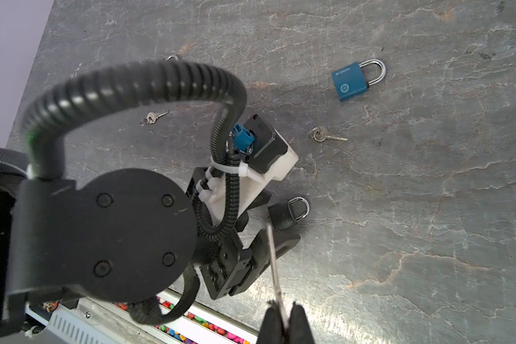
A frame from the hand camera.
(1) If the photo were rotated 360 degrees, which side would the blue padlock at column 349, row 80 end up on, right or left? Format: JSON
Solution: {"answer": "right"}
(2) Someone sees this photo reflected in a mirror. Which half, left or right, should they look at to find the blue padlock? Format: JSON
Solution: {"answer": "left"}
